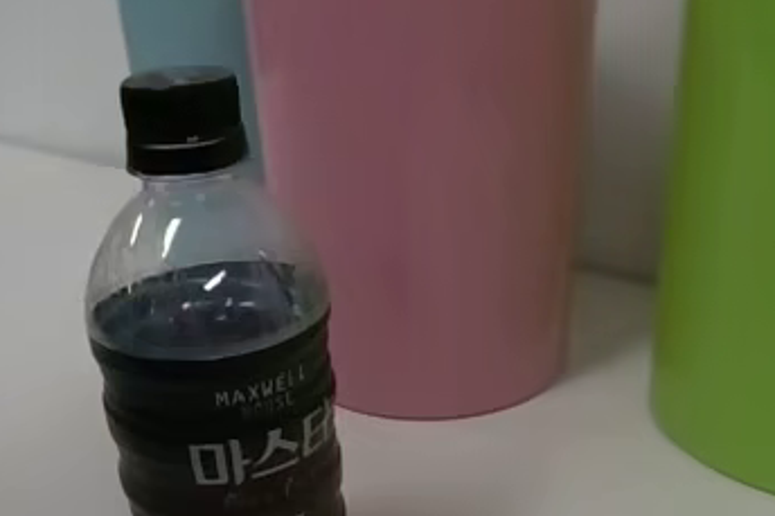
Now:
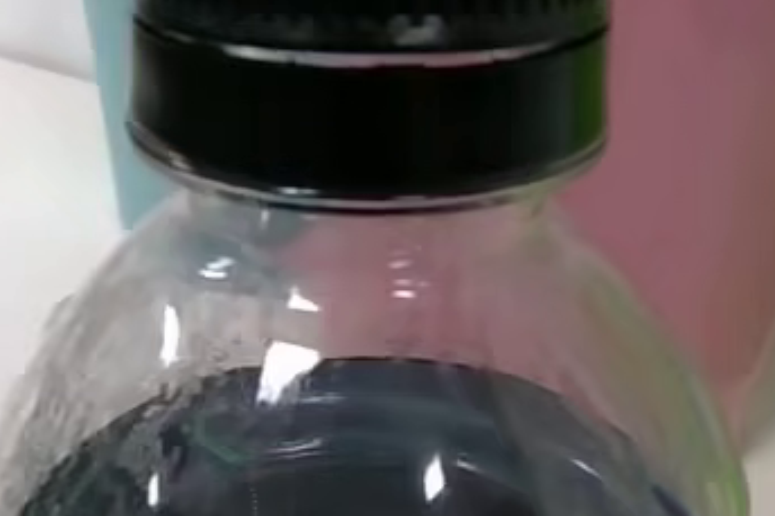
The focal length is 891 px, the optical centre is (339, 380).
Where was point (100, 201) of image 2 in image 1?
hidden
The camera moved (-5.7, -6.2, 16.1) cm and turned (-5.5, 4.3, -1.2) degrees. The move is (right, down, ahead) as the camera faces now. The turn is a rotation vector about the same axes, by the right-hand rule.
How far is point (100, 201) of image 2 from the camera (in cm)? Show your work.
In image 1: hidden, so can't triangulate
Depth ≈ 45.3 cm
